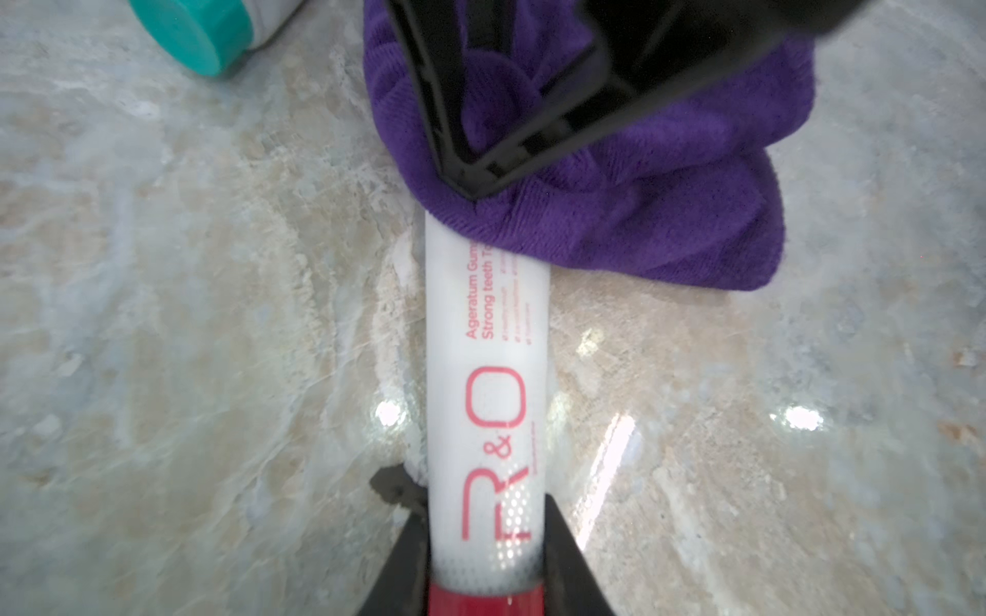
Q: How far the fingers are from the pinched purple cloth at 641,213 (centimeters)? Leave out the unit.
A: 9.3
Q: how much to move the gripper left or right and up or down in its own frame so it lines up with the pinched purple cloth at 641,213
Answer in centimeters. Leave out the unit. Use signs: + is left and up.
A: -4.8, 6.4
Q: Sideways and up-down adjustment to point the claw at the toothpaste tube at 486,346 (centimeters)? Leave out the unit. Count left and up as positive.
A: 0.1, 4.2
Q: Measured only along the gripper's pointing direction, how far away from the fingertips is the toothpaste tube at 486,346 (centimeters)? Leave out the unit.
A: 1.0
